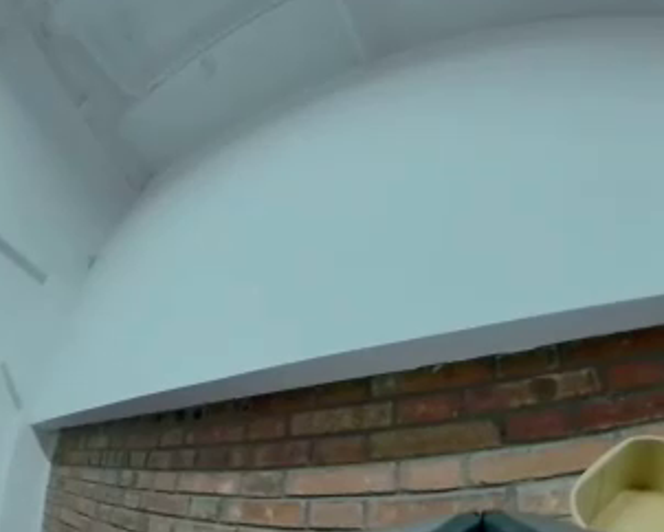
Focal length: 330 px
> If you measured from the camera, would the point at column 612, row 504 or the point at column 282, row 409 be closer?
The point at column 612, row 504
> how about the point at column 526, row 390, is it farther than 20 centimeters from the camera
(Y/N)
Y
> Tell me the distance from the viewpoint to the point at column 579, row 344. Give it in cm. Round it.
Approximately 42 centimeters
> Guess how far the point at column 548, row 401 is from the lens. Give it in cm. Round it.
Approximately 39 centimeters
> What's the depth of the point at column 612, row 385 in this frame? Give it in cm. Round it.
Approximately 34 centimeters
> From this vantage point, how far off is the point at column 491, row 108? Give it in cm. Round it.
Approximately 80 centimeters
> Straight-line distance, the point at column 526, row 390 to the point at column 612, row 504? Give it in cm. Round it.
Approximately 34 centimeters
